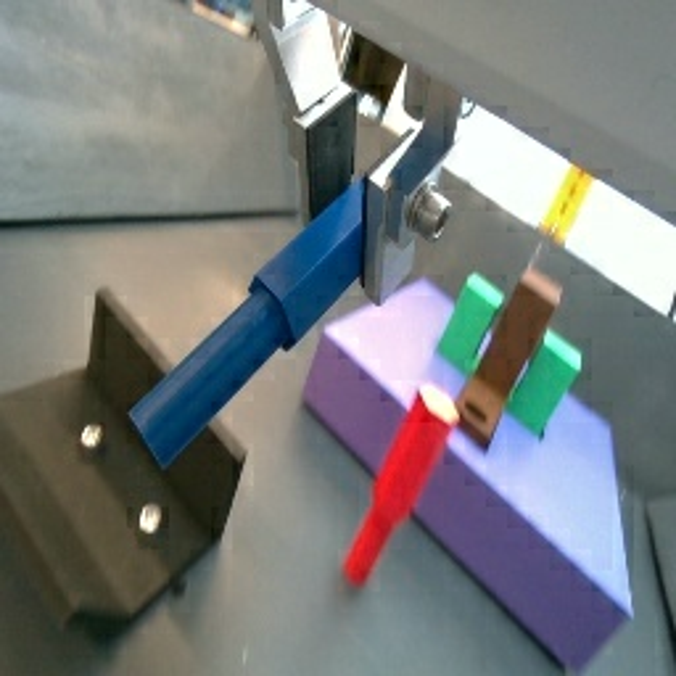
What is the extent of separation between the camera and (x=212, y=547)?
0.713ft

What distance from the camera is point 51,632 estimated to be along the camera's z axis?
16.4 centimetres

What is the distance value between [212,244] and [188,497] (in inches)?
11.19

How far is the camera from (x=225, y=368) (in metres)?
0.11

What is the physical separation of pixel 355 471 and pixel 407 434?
111mm

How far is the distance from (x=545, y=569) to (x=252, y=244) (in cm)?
39.2

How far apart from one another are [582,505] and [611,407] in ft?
0.81

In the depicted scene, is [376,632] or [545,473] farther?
[545,473]

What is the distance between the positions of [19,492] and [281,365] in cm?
21.5

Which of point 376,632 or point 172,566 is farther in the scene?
point 376,632

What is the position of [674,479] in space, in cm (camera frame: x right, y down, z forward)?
(38.5, 11.9, 45.7)

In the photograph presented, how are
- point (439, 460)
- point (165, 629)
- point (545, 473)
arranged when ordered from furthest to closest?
point (545, 473) → point (439, 460) → point (165, 629)

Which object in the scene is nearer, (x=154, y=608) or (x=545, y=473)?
(x=154, y=608)

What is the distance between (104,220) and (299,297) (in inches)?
13.88

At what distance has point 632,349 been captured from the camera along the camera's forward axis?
18.81 inches

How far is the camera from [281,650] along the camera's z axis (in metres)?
0.20

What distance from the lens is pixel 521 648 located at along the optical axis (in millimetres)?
258

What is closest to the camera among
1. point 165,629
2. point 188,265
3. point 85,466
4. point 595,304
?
point 165,629

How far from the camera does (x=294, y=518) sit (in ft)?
0.83

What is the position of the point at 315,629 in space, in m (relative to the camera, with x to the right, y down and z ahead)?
(-0.008, 0.113, 0.210)

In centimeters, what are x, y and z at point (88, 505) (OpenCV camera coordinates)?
(-11.7, 6.1, 19.7)

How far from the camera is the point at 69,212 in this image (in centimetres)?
36.1

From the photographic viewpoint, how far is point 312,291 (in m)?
0.13
